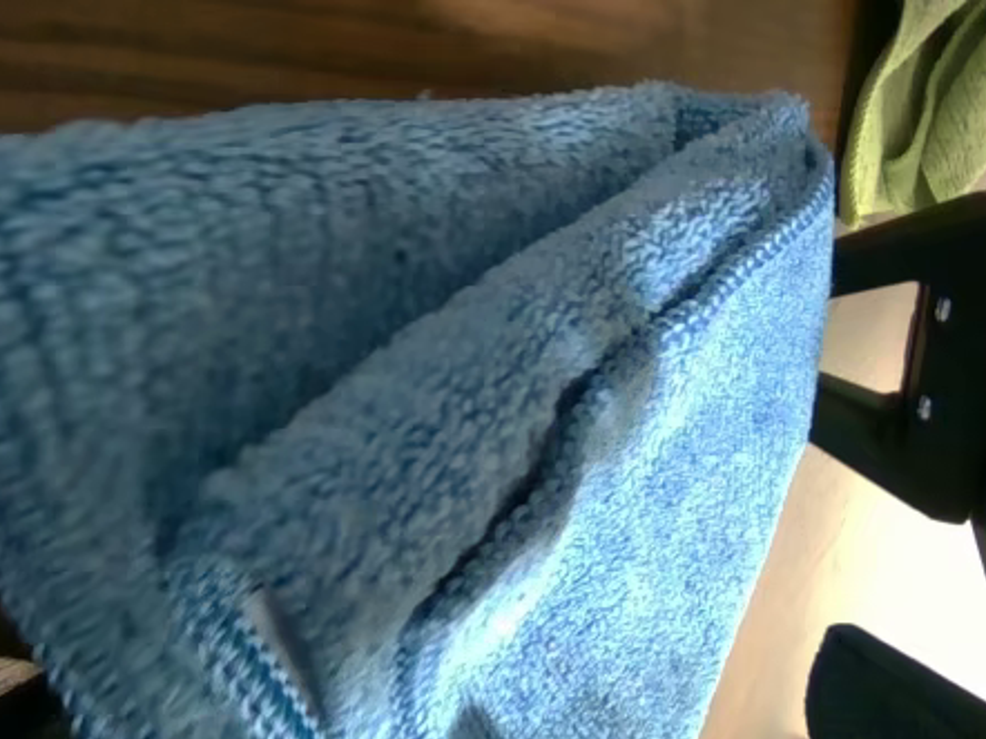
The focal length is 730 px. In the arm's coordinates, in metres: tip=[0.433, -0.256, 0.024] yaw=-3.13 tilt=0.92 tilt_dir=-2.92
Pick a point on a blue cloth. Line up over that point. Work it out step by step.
Blue cloth: at (467, 565)
Going straight down, the gripper lands at: (308, 573)
Gap right in the image ~ -0.006 m (as if seen from straight overhead; perspective puts the point's pixel right of the landing spot)
Gap up in the image ~ 0.017 m
Image right, in the arm's axes = (cos(yaw), sin(yaw)) = (cos(-3.13), sin(-3.13)) = (-1.000, -0.012)
Image up, in the arm's axes = (-sin(yaw), cos(yaw)) = (0.012, -1.000)
Move = gap right * image right + gap up * image up = -0.006 * (-1.000, -0.012) + 0.017 * (0.012, -1.000) = (0.006, -0.017) m
Target = tip + move = (0.433, -0.256) + (0.006, -0.017) = (0.439, -0.273) m
Distance to move = sqrt(0.006**2 + (-0.017)**2) = 0.018 m
Lined up already (within 0.02 m)? 0.018 < 0.02, so yes
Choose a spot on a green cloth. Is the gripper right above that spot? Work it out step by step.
Green cloth: at (942, 108)
Going straight down, the gripper lands at: (308, 573)
Gap right in the image ~ 0.324 m
Gap up in the image ~ 0.095 m
Image right, in the arm's axes = (cos(yaw), sin(yaw)) = (cos(-3.13), sin(-3.13)) = (-1.000, -0.012)
Image up, in the arm's axes = (-sin(yaw), cos(yaw)) = (0.012, -1.000)
Move = gap right * image right + gap up * image up = 0.324 * (-1.000, -0.012) + 0.095 * (0.012, -1.000) = (-0.323, -0.099) m
Target = tip + move = (0.433, -0.256) + (-0.323, -0.099) = (0.110, -0.355) m
Distance to move = sqrt((-0.323)**2 + (-0.099)**2) = 0.338 m
Lined up (within 0.02 m)? 0.338 >= 0.02, so no
